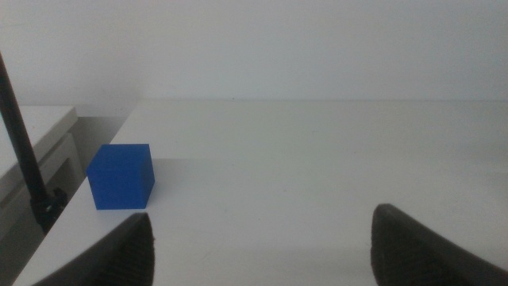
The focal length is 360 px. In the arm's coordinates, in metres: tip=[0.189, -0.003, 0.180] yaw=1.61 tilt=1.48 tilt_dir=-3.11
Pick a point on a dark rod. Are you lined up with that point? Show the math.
Dark rod: at (9, 108)
Where the gripper would land if lowered straight down: below the picture
Gap right in the picture ≈ -0.283 m
Gap up in the picture ≈ 0.302 m
Picture right, in the arm's axes = (cos(yaw), sin(yaw)) = (cos(1.61), sin(1.61)) = (-0.039, 0.999)
Picture up, in the arm's axes = (-sin(yaw), cos(yaw)) = (-0.999, -0.039)
Move = gap right * picture right + gap up * picture up = -0.283 * (-0.039, 0.999) + 0.302 * (-0.999, -0.039) = (-0.291, -0.294) m
Target = tip + move = (0.189, -0.003) + (-0.291, -0.294) = (-0.102, -0.297) m
Distance to move = sqrt((-0.291)^2 + (-0.294)^2) = 0.414 m
Lined up (within 0.02 m)? 0.414 >= 0.02, so no
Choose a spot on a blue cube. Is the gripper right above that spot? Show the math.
Blue cube: at (121, 168)
Where the gripper would land if lowered straight down: below the picture
Gap right in the picture ≈ -0.136 m
Gap up in the picture ≈ 0.219 m
Picture right, in the arm's axes = (cos(yaw), sin(yaw)) = (cos(1.61), sin(1.61)) = (-0.039, 0.999)
Picture up, in the arm's axes = (-sin(yaw), cos(yaw)) = (-0.999, -0.039)
Move = gap right * picture right + gap up * picture up = -0.136 * (-0.039, 0.999) + 0.219 * (-0.999, -0.039) = (-0.213, -0.144) m
Target = tip + move = (0.189, -0.003) + (-0.213, -0.144) = (-0.024, -0.147) m
Distance to move = sqrt((-0.213)^2 + (-0.144)^2) = 0.257 m
Lined up (within 0.02 m)? 0.257 >= 0.02, so no
